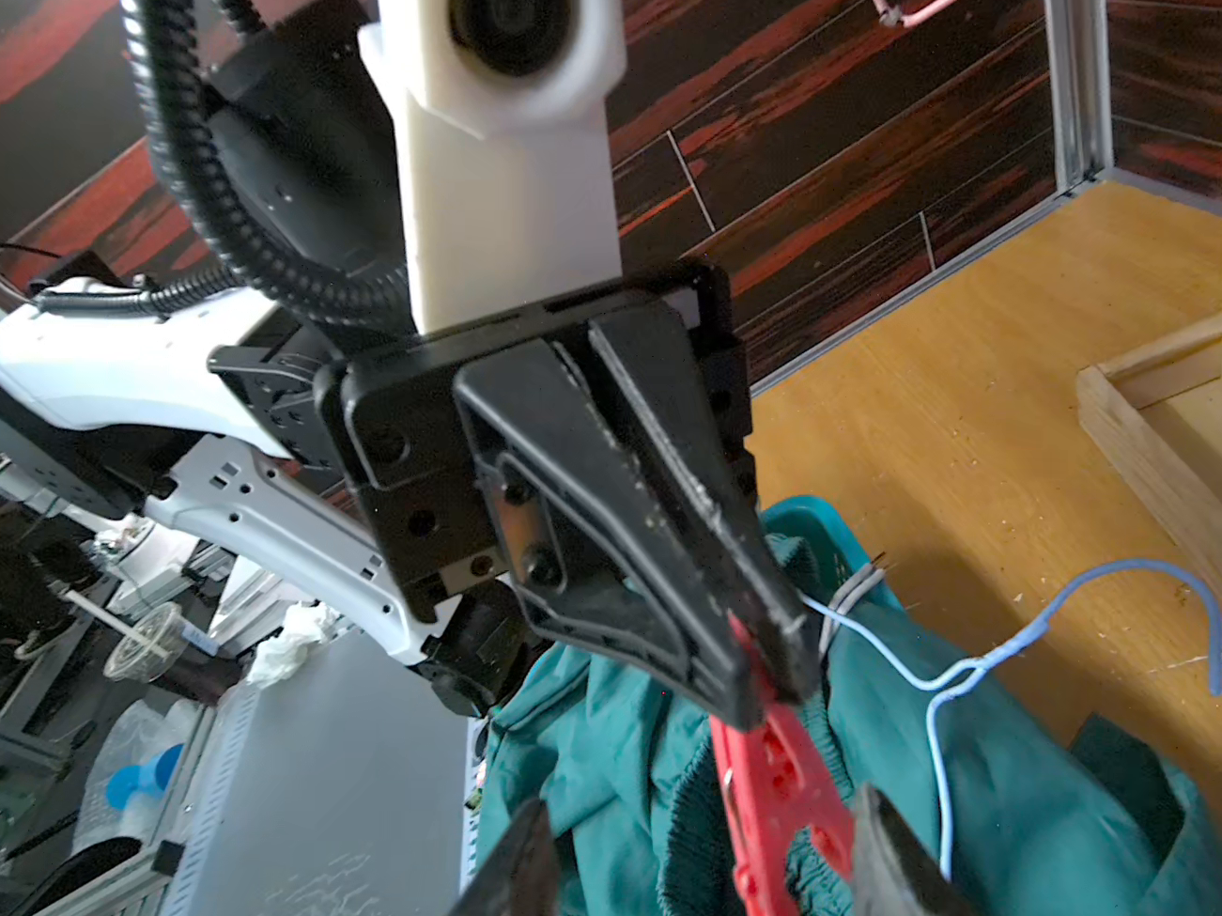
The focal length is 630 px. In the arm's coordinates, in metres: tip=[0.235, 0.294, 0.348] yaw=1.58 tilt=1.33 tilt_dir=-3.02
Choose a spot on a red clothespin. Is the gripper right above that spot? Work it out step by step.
Red clothespin: at (769, 816)
Where the gripper would land: (753, 884)
Error right in the picture ≈ 0.007 m
Error up in the picture ≈ 0.007 m
Picture right, in the arm's axes = (cos(yaw), sin(yaw)) = (cos(1.58), sin(1.58)) = (-0.009, 1.000)
Picture up, in the arm's axes = (-sin(yaw), cos(yaw)) = (-1.000, -0.009)
Move = error right · picture right + error up · picture up = 0.007 · (-0.009, 1.000) + 0.007 · (-1.000, -0.009) = (-0.007, 0.007) m
Goal = tip + move = (0.235, 0.294) + (-0.007, 0.007) = (0.228, 0.301) m
Distance to move = √((-0.007)² + 0.007²) = 0.010 m
Lined up (within 0.02 m)? 0.010 < 0.02, so yes
